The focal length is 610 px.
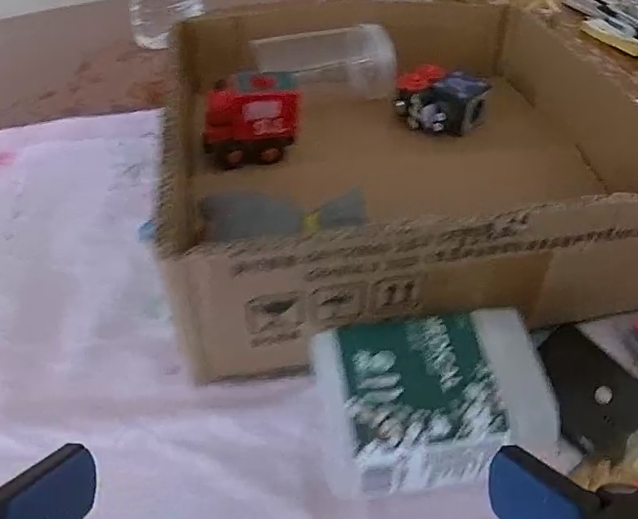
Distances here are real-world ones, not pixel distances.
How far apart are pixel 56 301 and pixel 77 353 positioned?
3.7cm

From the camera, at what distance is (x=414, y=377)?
8.25 inches

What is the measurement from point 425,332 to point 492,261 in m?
0.04

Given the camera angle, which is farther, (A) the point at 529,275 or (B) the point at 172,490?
(A) the point at 529,275

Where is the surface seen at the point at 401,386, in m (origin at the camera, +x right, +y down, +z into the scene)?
(0.029, 0.044, 0.207)

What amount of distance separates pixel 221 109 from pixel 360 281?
144 mm

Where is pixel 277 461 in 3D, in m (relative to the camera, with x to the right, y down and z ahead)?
(-0.016, 0.078, 0.227)

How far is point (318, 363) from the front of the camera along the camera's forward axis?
0.22 meters

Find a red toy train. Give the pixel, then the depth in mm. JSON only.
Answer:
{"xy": [251, 127], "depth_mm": 326}

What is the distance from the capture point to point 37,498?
9.9 cm

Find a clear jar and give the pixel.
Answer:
(323, 56)

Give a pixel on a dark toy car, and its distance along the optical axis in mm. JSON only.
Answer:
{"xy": [442, 102], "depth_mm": 363}

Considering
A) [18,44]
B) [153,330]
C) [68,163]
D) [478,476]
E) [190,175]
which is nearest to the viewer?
[478,476]

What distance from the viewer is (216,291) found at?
0.21 meters

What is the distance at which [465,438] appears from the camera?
0.19 meters

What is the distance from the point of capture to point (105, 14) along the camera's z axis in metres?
0.58

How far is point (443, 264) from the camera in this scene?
0.23 m

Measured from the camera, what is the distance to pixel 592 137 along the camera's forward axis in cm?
34.2

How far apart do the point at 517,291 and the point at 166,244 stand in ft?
0.47

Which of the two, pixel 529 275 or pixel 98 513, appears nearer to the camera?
pixel 98 513

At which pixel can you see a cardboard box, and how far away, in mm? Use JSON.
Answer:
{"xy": [470, 273], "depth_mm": 235}
